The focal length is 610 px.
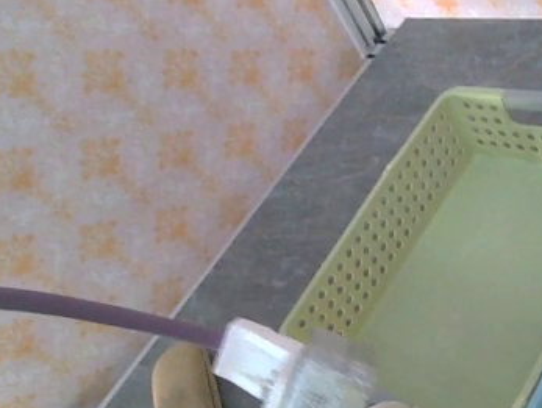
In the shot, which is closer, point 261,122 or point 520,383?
point 520,383

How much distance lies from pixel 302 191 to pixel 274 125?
0.495 ft

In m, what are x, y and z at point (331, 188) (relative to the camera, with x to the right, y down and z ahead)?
(0.072, -0.018, 0.709)

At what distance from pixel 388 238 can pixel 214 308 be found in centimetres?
23.4

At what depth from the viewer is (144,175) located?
752 millimetres

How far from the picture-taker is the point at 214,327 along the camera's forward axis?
670 mm

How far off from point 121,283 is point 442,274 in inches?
15.89

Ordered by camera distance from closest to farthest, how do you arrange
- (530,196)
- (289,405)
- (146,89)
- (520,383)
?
(289,405), (520,383), (530,196), (146,89)

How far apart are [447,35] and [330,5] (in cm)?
18.0

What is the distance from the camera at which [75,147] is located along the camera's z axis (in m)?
0.697

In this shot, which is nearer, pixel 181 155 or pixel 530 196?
pixel 530 196

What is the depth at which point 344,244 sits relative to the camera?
52.3 cm

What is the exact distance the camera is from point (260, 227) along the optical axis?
0.737 m

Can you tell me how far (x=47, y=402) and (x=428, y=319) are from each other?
47.2cm

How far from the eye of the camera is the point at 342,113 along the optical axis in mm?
793

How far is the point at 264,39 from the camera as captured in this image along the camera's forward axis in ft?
2.681

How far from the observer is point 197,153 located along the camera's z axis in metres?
0.790

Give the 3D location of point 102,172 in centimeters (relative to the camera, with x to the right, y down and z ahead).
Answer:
(-18.8, -3.4, 72.1)

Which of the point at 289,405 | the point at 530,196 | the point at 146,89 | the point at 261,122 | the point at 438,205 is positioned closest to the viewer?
the point at 289,405

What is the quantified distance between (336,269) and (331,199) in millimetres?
186

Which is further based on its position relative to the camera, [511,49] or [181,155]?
[181,155]

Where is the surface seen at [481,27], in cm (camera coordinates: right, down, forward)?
(26.0, -21.7, 74.5)

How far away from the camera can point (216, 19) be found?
76.9 cm
